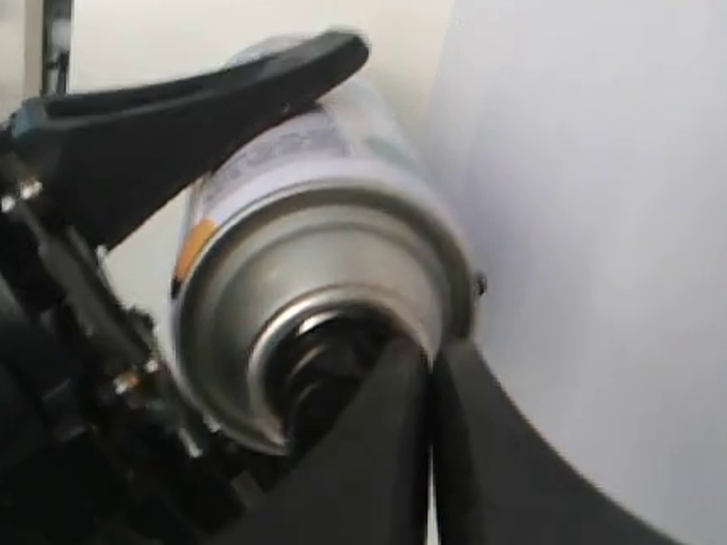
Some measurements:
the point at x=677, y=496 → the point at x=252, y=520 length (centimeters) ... 15.4
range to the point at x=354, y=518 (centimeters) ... 7.2
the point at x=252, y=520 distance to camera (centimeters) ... 7.3
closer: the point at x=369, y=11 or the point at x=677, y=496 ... point at x=677, y=496
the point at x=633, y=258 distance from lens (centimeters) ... 20.6
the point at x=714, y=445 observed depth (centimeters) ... 18.9
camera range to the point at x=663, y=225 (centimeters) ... 19.8
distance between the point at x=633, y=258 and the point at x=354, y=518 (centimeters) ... 15.2
